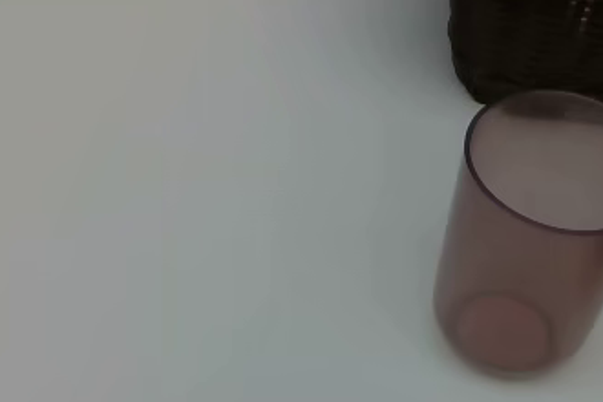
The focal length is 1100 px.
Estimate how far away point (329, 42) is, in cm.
54.1
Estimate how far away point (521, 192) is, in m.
0.410
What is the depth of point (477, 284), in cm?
39.3
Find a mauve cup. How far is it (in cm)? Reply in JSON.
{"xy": [561, 181], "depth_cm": 40.5}
